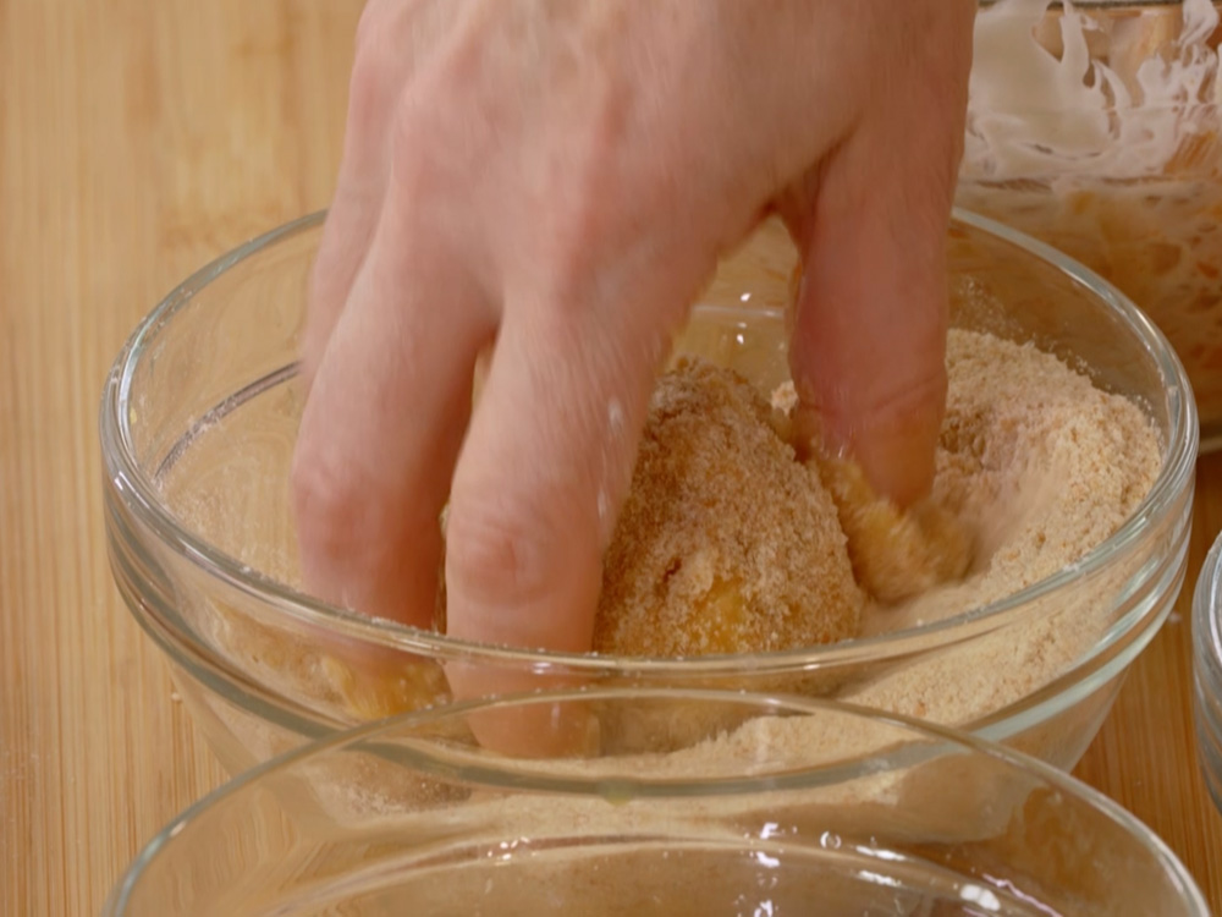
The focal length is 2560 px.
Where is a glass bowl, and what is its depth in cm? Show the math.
Location: (306, 652)
Edges: (108, 512), (1185, 527)
Apparent size = √((1185 - 108)² + (527 - 512)²) = 1077 px
True size ≈ 14.3 cm
Distance = focal length · true size / apparent size = 2560 · 14.3 / 1077 = 34.0 cm
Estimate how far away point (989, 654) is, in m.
0.32
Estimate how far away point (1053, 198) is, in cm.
42.7
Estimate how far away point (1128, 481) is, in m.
0.36
